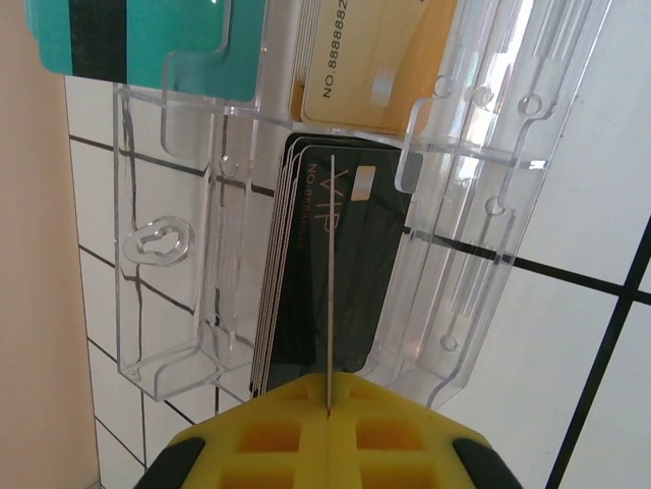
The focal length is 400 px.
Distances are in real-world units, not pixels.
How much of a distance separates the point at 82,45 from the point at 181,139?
15.7cm

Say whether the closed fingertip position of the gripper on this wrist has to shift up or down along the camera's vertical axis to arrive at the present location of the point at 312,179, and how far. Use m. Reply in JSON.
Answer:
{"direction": "up", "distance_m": 0.052}

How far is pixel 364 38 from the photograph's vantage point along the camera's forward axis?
10.2 cm

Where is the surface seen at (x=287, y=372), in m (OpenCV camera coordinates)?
(-0.012, 0.041, 0.131)

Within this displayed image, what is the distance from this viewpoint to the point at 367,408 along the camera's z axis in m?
0.07

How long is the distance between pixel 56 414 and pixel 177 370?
22.4 cm

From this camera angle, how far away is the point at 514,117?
0.14 metres

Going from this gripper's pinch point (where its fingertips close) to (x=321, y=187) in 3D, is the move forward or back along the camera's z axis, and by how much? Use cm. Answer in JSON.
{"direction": "forward", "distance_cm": 1.8}

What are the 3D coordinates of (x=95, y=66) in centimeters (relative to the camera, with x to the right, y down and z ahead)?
(-5.8, -4.6, 10.1)

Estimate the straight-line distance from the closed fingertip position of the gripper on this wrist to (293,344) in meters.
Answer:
0.04

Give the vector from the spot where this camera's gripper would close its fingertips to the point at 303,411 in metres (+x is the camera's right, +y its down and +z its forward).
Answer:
(-0.005, -0.004, -0.021)

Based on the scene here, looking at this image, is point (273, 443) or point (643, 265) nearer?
point (273, 443)

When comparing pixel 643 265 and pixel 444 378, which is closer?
pixel 643 265

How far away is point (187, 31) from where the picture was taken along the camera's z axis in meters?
0.10

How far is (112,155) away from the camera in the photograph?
0.31 m

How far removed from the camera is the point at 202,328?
28.1cm

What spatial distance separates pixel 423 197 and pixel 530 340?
70mm

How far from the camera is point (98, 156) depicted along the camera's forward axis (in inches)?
12.56

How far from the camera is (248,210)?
23.0cm

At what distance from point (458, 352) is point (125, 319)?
0.949 feet

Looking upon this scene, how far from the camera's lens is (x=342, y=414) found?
7.2 cm

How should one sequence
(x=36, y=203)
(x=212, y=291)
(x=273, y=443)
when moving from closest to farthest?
1. (x=273, y=443)
2. (x=212, y=291)
3. (x=36, y=203)

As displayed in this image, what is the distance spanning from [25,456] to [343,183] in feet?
1.63

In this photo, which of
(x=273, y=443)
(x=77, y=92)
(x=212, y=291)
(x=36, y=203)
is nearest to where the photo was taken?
(x=273, y=443)

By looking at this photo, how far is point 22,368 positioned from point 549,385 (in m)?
0.45

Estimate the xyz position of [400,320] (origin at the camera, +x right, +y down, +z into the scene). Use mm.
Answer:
(35, 34, 186)
